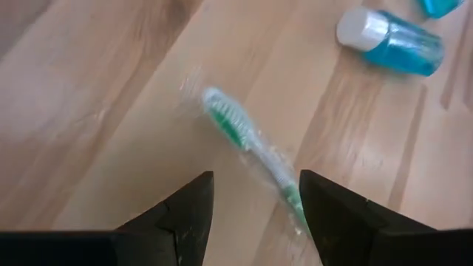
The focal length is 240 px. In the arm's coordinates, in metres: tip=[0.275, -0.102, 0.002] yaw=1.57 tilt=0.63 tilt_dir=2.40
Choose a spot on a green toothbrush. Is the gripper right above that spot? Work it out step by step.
Green toothbrush: at (270, 164)
Going straight down, the gripper lands at: (245, 175)
Offset right in the image: about 0.015 m
Offset up in the image: about 0.005 m
Image right, in the arm's axes = (cos(yaw), sin(yaw)) = (cos(1.57), sin(1.57)) = (0.001, 1.000)
Image up, in the arm's axes = (-sin(yaw), cos(yaw)) = (-1.000, 0.001)
Move = offset right * image right + offset up * image up = 0.015 * (0.001, 1.000) + 0.005 * (-1.000, 0.001) = (-0.005, 0.015) m
Goal = tip + move = (0.275, -0.102) + (-0.005, 0.015) = (0.270, -0.087) m
Distance to move = sqrt((-0.005)^2 + 0.015^2) = 0.016 m
Lined up (within 0.02 m)? 0.016 < 0.02, so yes
